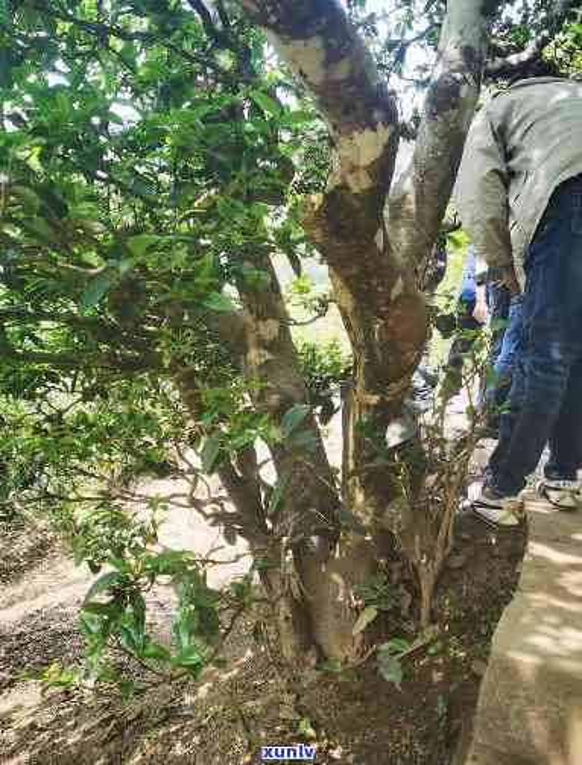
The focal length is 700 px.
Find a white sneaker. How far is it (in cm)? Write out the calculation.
Location: (497, 508)
Edges: (473, 501), (521, 516)
Size in pixels = √((521 − 473)² + (516 − 501)²) = 50 px
Real size ≈ 22.0 cm
Depth = focal length × real size ÷ size in pixels = 700 × 22.0 ÷ 50 = 308.0 cm
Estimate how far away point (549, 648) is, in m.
2.254
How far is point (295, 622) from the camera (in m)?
2.805
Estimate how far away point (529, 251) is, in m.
2.843
